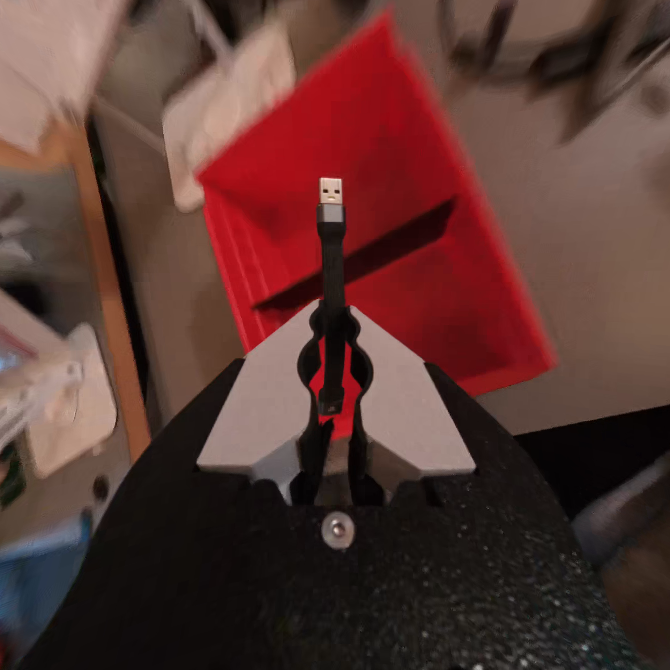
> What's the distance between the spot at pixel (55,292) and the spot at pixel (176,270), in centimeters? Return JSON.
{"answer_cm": 21.9}
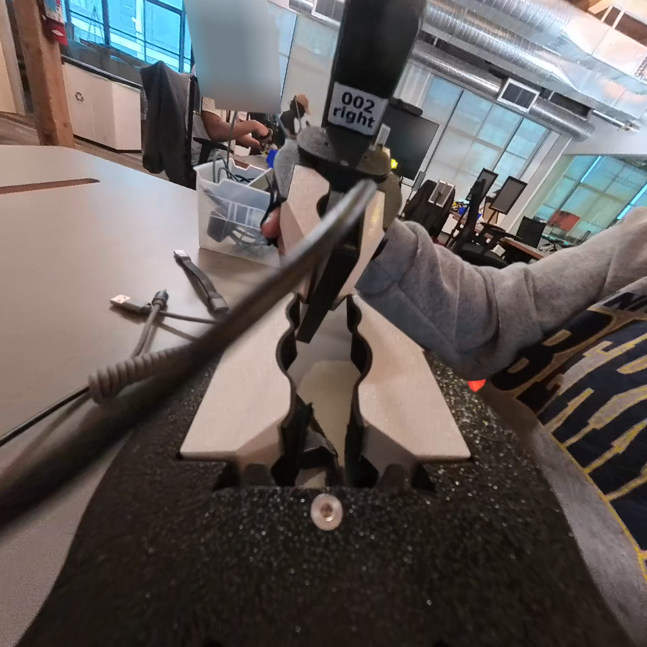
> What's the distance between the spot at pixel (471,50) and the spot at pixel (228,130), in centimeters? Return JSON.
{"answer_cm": 460.7}
